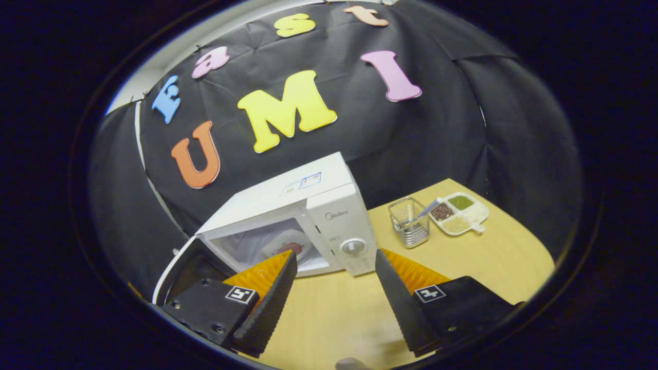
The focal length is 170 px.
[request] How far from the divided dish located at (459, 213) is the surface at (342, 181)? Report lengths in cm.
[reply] I'd say 36.9 centimetres.
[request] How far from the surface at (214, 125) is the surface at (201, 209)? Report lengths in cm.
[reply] I'd say 52.4 centimetres.
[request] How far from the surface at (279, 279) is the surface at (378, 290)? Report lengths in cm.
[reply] I'd say 30.0 centimetres.
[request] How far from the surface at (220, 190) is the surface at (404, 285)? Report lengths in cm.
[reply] I'd say 83.6 centimetres.
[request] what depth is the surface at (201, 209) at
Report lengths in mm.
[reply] Around 702 millimetres.
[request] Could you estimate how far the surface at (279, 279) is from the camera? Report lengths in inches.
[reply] It's roughly 3.6 inches from the lens.
